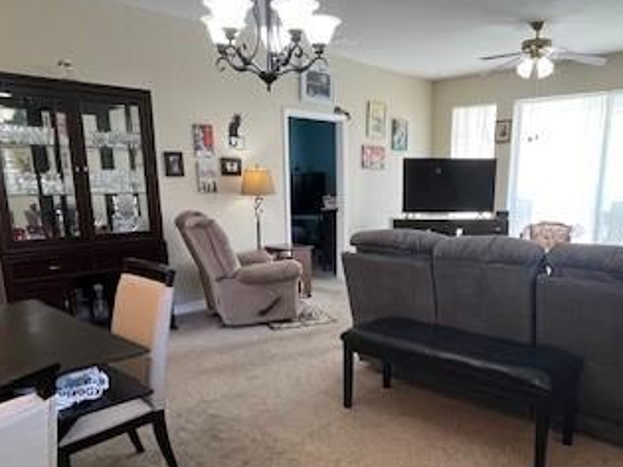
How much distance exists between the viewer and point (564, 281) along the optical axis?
7.33 feet

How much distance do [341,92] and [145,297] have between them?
4.64m

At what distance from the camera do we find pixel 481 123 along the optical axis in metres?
6.99

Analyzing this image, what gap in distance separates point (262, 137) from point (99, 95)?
1.73 metres

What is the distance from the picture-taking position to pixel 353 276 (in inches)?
126

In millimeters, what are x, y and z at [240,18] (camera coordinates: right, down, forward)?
(-299, -951, 2523)

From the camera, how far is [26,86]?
12.6ft

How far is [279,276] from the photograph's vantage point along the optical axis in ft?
14.8

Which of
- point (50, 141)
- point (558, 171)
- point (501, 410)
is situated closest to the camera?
point (501, 410)

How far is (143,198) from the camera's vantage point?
4448 mm

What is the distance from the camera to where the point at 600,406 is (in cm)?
223

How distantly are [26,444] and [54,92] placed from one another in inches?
138

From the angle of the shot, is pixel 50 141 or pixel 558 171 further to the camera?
pixel 558 171

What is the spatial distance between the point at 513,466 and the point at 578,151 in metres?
5.01

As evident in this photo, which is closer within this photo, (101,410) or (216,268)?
(101,410)

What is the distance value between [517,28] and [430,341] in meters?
3.67

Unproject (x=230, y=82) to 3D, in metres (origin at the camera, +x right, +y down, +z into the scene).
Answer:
(-0.73, -1.40, 5.26)

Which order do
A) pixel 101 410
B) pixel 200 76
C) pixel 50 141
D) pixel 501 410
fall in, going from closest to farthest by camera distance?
1. pixel 101 410
2. pixel 501 410
3. pixel 50 141
4. pixel 200 76

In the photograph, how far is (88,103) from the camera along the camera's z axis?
4171 millimetres

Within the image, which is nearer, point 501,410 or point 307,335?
point 501,410

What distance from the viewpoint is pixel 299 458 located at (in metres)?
2.29

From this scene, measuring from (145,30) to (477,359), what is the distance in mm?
3974

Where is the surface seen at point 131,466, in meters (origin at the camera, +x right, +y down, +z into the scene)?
(-0.82, 1.09, 2.30)
